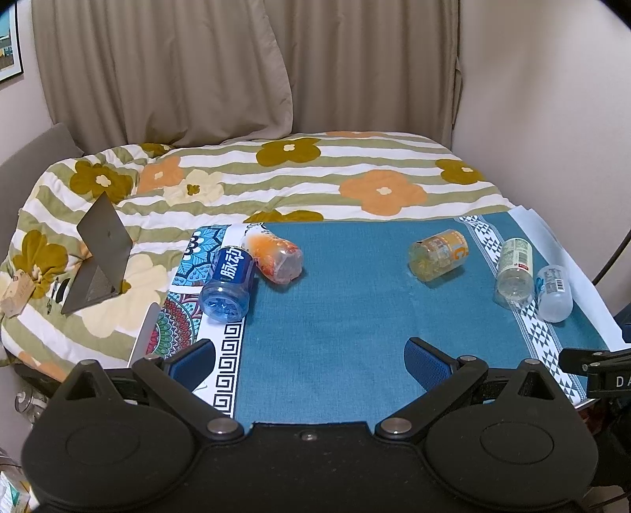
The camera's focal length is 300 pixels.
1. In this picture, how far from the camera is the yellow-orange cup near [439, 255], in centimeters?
37.5 centimeters
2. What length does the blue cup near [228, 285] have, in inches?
4.0 inches
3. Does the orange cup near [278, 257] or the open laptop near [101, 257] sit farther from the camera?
the open laptop
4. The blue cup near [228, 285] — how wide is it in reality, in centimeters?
5.6 centimeters
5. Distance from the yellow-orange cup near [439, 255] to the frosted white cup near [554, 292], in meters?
0.193 meters
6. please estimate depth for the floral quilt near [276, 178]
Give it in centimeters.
100.4 centimeters
